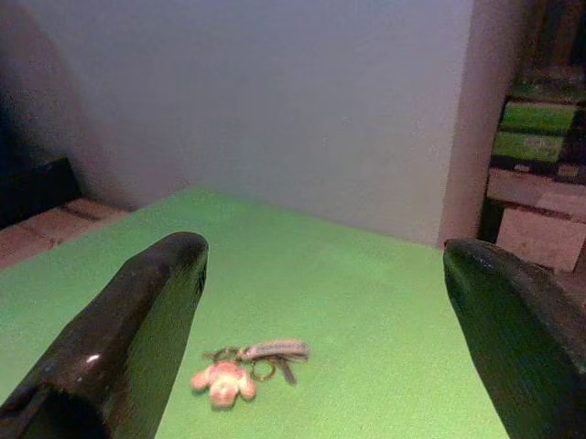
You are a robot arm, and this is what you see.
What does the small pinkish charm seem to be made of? soft plush fabric
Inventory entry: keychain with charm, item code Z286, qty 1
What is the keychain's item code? Z286
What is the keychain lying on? a green surface
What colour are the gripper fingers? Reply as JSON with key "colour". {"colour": "black"}
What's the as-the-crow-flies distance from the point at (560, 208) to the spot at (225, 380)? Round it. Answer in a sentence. The segment joining the point at (560, 208) and the spot at (225, 380) has a length of 0.82m.
